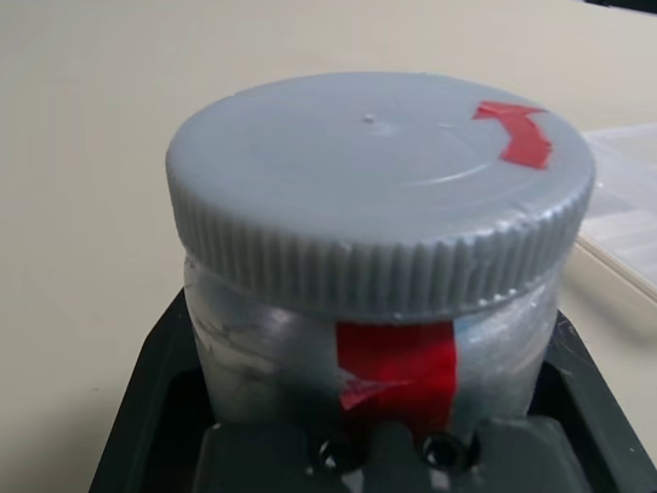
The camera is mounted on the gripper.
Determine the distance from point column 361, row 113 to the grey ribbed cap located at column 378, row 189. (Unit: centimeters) 2.2 cm or so.
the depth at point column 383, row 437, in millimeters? Around 62 mm.
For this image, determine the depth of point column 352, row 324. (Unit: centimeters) It's 6.2 cm away.
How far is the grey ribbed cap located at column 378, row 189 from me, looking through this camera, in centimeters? Around 6.0 cm.
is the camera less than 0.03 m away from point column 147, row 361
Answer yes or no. No.
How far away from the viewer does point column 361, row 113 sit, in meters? 0.077 m.
